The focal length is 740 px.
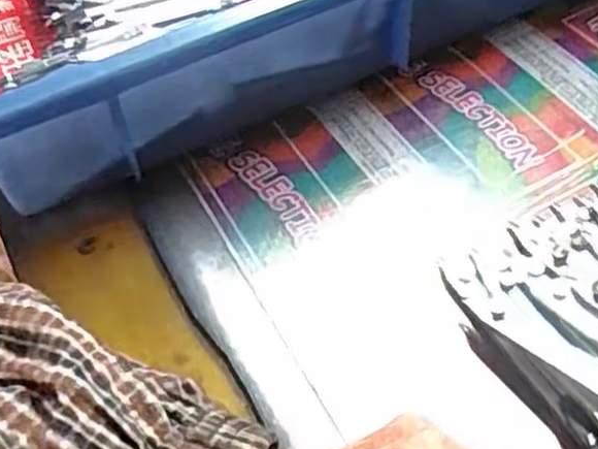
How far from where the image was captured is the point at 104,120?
30.9cm

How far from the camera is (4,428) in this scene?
0.22 m

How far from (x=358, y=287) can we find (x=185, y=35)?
0.423ft

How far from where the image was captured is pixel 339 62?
1.217ft

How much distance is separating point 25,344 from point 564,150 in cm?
25.7

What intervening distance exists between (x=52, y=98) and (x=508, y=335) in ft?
0.65

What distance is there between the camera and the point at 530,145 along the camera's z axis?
1.181 feet

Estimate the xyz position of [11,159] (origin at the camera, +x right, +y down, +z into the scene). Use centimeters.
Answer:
(-11.7, -2.7, 30.3)

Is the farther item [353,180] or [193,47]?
[353,180]

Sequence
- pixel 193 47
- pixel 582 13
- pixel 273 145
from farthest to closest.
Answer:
pixel 582 13
pixel 273 145
pixel 193 47

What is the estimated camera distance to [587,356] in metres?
0.27

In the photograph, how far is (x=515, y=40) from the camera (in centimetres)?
40.8

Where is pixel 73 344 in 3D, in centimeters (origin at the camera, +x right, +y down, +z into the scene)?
(-6.9, 3.6, 23.3)

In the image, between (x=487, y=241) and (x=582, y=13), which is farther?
(x=582, y=13)

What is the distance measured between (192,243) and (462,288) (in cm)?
11.9

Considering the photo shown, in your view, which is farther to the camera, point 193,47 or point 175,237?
point 175,237

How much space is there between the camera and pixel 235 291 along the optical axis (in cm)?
39.1

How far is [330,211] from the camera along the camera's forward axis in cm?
34.5

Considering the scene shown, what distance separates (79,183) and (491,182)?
191 millimetres

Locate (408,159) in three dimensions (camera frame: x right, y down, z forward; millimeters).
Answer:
(54, -32, 360)

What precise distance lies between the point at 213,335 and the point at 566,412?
0.444 ft

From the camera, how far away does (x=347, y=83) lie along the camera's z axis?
0.39 meters

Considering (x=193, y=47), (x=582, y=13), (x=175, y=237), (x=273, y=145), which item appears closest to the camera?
(x=193, y=47)
